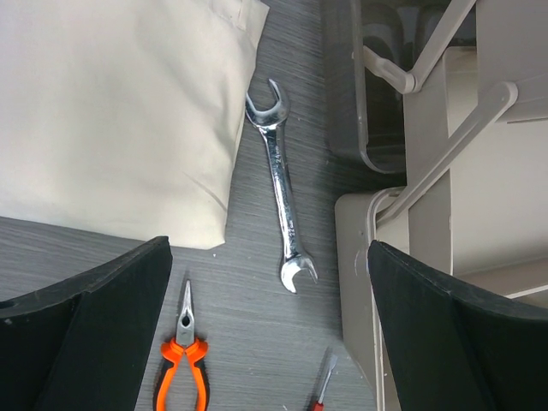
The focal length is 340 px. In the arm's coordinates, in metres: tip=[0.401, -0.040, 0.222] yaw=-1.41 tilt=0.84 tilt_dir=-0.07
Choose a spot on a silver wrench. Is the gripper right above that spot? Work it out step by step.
Silver wrench: pixel (269, 122)
Spot straight below the gripper: (224, 211)
Offset right in the picture ~ 0.047 m
Offset up in the picture ~ 0.090 m
Picture right, in the arm's axes = (cos(yaw), sin(yaw)) = (cos(-1.41), sin(-1.41)) = (0.160, -0.987)
Picture up, in the arm's axes = (-sin(yaw), cos(yaw)) = (0.987, 0.160)
Move = offset right * picture right + offset up * picture up = 0.047 * (0.160, -0.987) + 0.090 * (0.987, 0.160) = (0.096, -0.032) m
Target = tip + move = (0.401, -0.040) + (0.096, -0.032) = (0.497, -0.072) m
Distance to move = sqrt(0.096**2 + (-0.032)**2) = 0.101 m
Lined up (within 0.02 m)? 0.101 >= 0.02, so no
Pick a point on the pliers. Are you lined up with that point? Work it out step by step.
Pliers: pixel (185, 342)
Spot straight below the gripper: (224, 211)
Offset right in the picture ~ -0.037 m
Offset up in the picture ~ -0.134 m
Picture right, in the arm's axes = (cos(yaw), sin(yaw)) = (cos(-1.41), sin(-1.41)) = (0.160, -0.987)
Picture up, in the arm's axes = (-sin(yaw), cos(yaw)) = (0.987, 0.160)
Move = offset right * picture right + offset up * picture up = -0.037 * (0.160, -0.987) + (-0.134) * (0.987, 0.160) = (-0.138, 0.015) m
Target = tip + move = (0.401, -0.040) + (-0.138, 0.015) = (0.263, -0.025) m
Distance to move = sqrt((-0.138)**2 + 0.015**2) = 0.139 m
Lined up (within 0.02 m)? 0.139 >= 0.02, so no
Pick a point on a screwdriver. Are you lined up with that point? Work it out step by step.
Screwdriver: pixel (330, 364)
Spot straight below the gripper: (224, 211)
Offset right in the picture ~ 0.129 m
Offset up in the picture ~ -0.187 m
Picture right, in the arm's axes = (cos(yaw), sin(yaw)) = (cos(-1.41), sin(-1.41)) = (0.160, -0.987)
Picture up, in the arm's axes = (-sin(yaw), cos(yaw)) = (0.987, 0.160)
Move = offset right * picture right + offset up * picture up = 0.129 * (0.160, -0.987) + (-0.187) * (0.987, 0.160) = (-0.164, -0.157) m
Target = tip + move = (0.401, -0.040) + (-0.164, -0.157) = (0.237, -0.197) m
Distance to move = sqrt((-0.164)**2 + (-0.157)**2) = 0.227 m
Lined up (within 0.02 m)? 0.227 >= 0.02, so no
